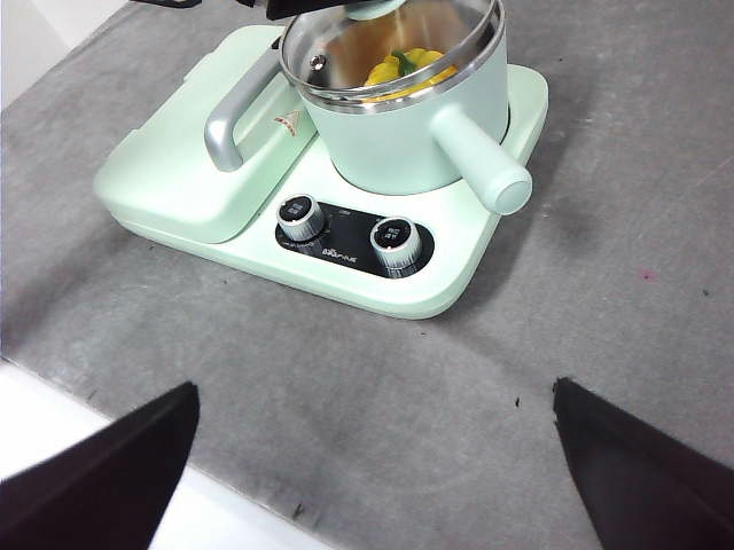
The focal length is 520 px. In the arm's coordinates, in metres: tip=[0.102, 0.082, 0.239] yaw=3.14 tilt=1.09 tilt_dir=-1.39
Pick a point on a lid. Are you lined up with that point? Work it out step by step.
Lid: pixel (335, 48)
Spot straight below the gripper: below the picture
Gap right in the picture ≈ -0.055 m
Gap up in the picture ≈ 0.318 m
Picture right, in the arm's axes = (cos(yaw), sin(yaw)) = (cos(3.14), sin(3.14)) = (-1.000, 0.002)
Picture up, in the arm's axes = (-sin(yaw), cos(yaw)) = (-0.002, -1.000)
Move = gap right * picture right + gap up * picture up = -0.055 * (-1.000, 0.002) + 0.318 * (-0.002, -1.000) = (0.054, -0.318) m
Target = tip + move = (0.102, 0.082) + (0.054, -0.318) = (0.156, -0.236) m
Length of the move = sqrt(0.054^2 + (-0.318)^2) = 0.323 m
Lined up (within 0.02 m)? 0.323 >= 0.02, so no
